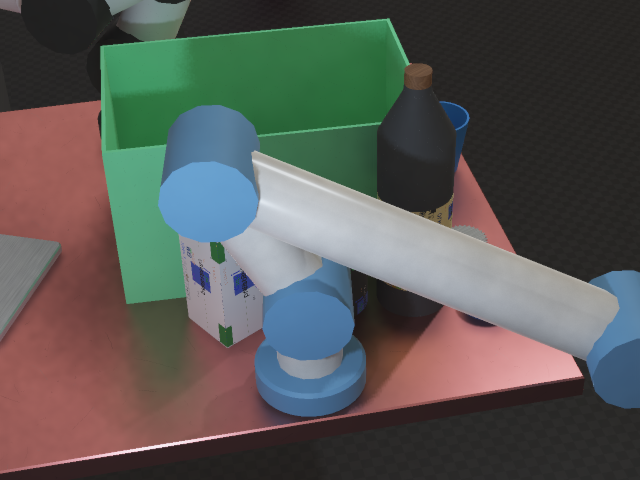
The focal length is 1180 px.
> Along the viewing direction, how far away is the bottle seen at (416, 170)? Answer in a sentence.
From the lens, the bottle seen at (416, 170) is about 1.29 meters away.
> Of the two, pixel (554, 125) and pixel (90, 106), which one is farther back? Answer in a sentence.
Of pixel (554, 125) and pixel (90, 106), the one sitting further away is pixel (554, 125).
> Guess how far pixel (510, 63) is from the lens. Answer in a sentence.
Measured from the camera, pixel (510, 63) is 3.27 meters away.
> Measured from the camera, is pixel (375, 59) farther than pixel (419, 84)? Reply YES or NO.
YES
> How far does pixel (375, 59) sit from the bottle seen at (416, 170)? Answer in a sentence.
The vector from the bottle seen at (416, 170) to pixel (375, 59) has a length of 0.35 meters.
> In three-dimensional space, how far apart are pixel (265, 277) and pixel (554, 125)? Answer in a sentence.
In the real scene, pixel (265, 277) and pixel (554, 125) are separated by 1.95 meters, point to point.
